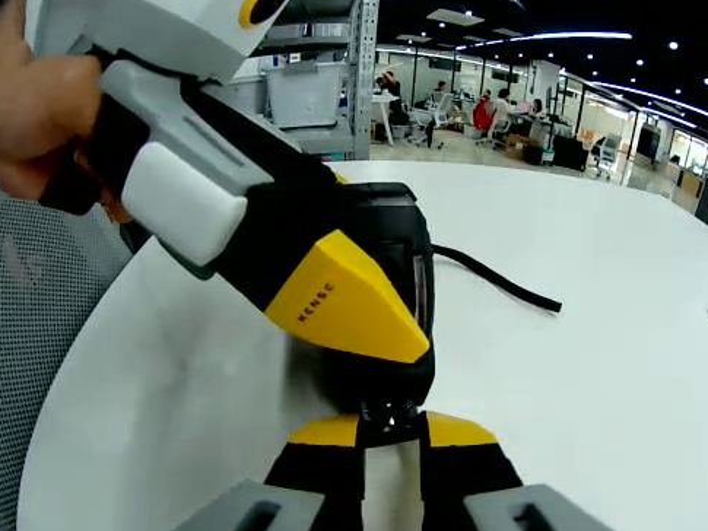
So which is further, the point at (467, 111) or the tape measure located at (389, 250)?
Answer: point at (467, 111)
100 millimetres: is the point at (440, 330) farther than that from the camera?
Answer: yes
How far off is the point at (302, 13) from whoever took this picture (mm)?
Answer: 951
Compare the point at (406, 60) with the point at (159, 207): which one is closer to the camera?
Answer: point at (159, 207)
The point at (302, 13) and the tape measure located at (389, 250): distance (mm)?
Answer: 1351
